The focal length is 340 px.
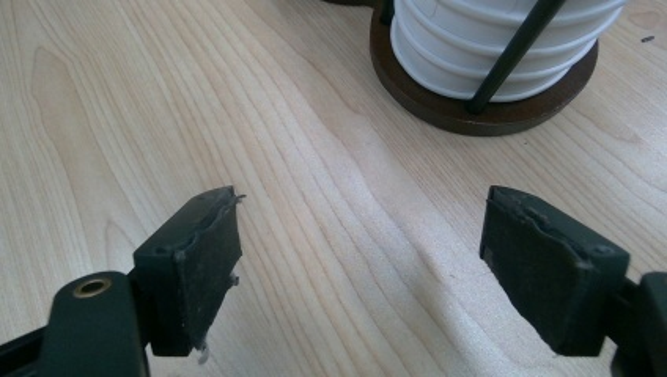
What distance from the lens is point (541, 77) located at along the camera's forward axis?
136 mm

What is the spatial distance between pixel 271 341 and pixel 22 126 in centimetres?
17.7

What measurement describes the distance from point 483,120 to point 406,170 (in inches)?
1.58

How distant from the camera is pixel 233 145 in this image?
168 millimetres

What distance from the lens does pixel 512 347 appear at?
129mm

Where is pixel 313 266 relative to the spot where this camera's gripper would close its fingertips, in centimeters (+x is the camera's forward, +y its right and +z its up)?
(3.3, -1.7, -2.7)

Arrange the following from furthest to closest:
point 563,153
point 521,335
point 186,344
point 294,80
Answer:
point 294,80, point 563,153, point 521,335, point 186,344

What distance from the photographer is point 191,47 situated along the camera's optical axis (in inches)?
7.58

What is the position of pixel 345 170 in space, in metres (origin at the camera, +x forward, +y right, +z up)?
(0.159, 0.006, 0.008)

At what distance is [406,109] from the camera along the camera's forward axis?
166 millimetres

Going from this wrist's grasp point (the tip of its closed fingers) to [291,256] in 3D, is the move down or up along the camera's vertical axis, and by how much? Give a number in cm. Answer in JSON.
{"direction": "down", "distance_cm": 2.3}

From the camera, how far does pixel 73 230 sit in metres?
0.159

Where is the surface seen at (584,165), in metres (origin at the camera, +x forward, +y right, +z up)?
(0.152, 0.113, 0.010)

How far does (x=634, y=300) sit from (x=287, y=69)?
167mm

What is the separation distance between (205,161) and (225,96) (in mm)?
37

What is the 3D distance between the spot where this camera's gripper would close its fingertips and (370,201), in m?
0.042

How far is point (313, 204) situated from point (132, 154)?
0.317 feet

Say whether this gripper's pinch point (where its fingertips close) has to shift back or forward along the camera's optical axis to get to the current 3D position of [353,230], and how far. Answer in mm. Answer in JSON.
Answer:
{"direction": "forward", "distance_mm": 37}

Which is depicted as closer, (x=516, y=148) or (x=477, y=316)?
(x=477, y=316)

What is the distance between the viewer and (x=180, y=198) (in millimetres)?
161

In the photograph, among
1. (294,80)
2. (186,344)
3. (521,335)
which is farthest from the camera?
(294,80)

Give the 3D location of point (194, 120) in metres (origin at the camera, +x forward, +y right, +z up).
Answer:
(0.175, -0.071, 0.035)

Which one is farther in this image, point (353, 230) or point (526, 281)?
point (353, 230)

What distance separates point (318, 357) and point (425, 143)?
0.341 ft

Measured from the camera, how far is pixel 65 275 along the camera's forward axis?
0.152 metres

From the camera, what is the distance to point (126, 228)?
15.7 cm
